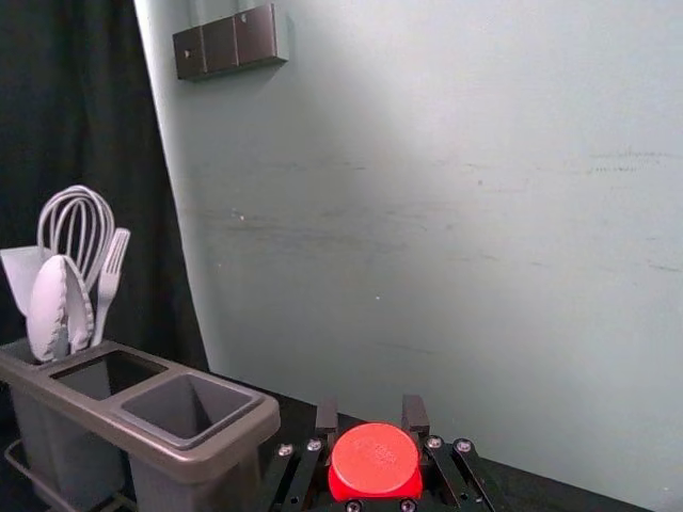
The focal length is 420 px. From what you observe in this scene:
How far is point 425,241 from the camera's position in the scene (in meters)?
0.700

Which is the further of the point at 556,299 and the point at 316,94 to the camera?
the point at 316,94

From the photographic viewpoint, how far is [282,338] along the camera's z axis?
91.8 centimetres

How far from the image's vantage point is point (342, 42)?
2.286 ft

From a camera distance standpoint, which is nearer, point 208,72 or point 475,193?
point 475,193

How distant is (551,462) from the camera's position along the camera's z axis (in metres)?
0.672

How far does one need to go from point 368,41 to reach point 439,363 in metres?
0.554

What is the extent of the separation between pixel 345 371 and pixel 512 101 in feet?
1.870

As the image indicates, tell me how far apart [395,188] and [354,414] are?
0.472 metres

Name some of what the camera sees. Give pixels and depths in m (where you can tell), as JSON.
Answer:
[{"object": "socket panel", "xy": [229, 44], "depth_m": 0.768}, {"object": "red cap", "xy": [374, 462]}]

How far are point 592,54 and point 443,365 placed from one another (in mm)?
510

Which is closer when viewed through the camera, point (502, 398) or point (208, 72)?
point (502, 398)

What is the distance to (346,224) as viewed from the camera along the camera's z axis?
772 mm

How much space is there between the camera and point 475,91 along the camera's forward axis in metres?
0.609

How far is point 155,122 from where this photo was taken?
2.851ft

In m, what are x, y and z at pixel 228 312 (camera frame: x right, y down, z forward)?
(-0.263, 0.129, 0.990)

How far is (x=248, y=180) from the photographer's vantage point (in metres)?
0.870

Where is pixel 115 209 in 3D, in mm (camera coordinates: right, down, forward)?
(-477, -101, 886)
